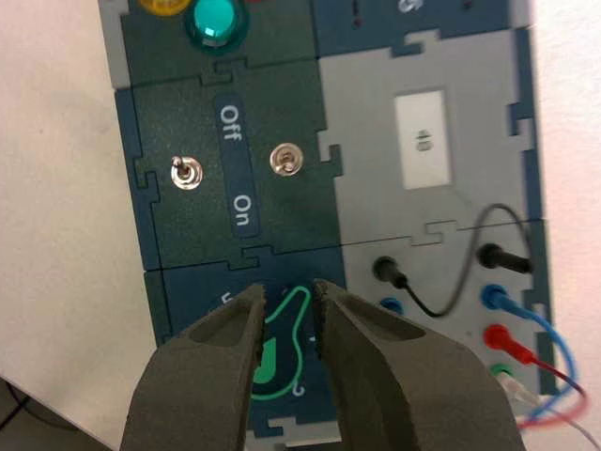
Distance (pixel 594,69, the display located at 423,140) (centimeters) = 18
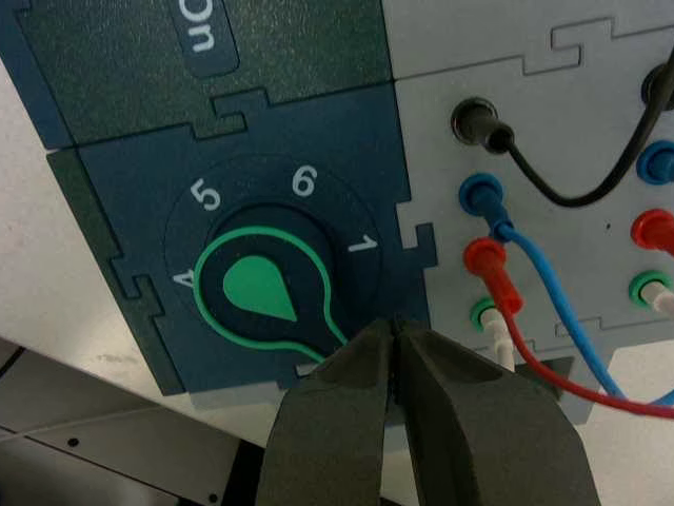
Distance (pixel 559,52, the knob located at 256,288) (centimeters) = 11
